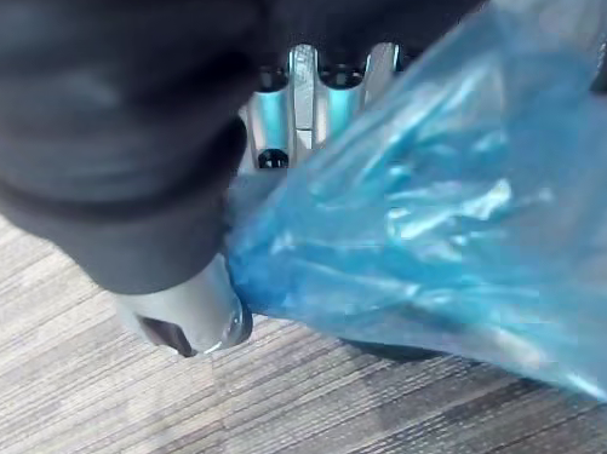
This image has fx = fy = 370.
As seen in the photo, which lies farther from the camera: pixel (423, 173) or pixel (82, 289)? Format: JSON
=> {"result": "pixel (82, 289)"}
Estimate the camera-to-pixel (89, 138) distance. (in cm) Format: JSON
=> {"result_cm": 8.7}
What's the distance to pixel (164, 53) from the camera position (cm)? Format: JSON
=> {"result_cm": 6.1}
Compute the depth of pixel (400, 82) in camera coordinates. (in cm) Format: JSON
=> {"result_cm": 8.9}
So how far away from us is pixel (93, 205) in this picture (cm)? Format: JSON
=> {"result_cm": 10.5}
